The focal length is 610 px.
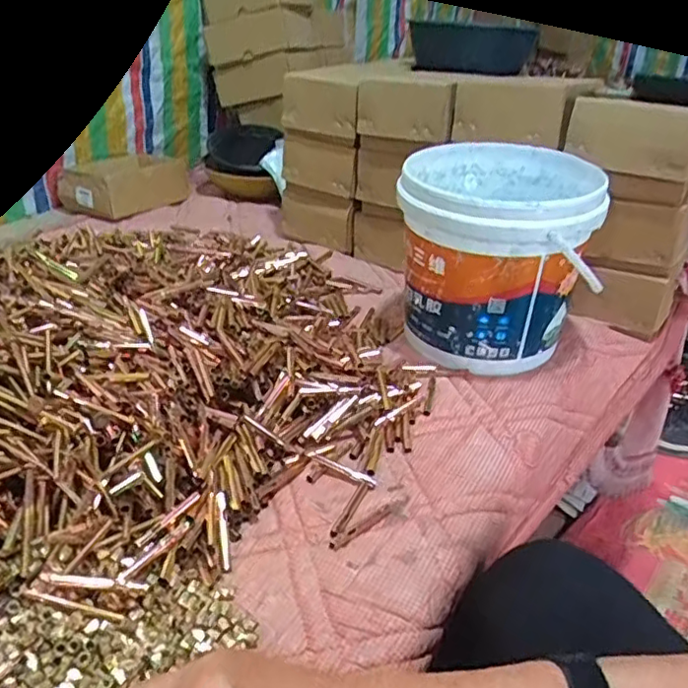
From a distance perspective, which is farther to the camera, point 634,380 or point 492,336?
point 634,380

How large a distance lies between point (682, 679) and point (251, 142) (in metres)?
1.057

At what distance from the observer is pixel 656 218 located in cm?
70.3

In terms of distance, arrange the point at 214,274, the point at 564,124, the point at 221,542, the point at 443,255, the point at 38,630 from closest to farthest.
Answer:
the point at 38,630 < the point at 221,542 < the point at 443,255 < the point at 564,124 < the point at 214,274

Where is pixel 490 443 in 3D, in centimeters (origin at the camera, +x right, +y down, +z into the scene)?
(13.6, 9.2, 56.4)

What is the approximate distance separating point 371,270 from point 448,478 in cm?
42.6

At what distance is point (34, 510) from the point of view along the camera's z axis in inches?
15.70

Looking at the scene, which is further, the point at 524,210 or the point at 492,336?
the point at 492,336

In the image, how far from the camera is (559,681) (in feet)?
1.065

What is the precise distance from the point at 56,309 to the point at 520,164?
1.726ft

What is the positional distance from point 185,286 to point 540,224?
0.380m

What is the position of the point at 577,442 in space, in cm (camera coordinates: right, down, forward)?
(25.6, 10.8, 66.9)

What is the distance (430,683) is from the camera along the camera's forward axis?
32.3cm

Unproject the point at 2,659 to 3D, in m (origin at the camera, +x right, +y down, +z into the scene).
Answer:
(-0.196, 0.181, 0.349)

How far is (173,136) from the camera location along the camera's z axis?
1.211 meters

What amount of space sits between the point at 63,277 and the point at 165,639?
40.4 centimetres

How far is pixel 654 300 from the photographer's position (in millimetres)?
750

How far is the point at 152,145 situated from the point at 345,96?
516 millimetres

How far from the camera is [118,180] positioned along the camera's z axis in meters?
0.969

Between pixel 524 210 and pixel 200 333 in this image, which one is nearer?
pixel 524 210

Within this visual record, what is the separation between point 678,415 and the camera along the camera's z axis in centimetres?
132.3

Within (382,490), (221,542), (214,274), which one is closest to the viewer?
(221,542)

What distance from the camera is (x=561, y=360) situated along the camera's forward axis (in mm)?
684
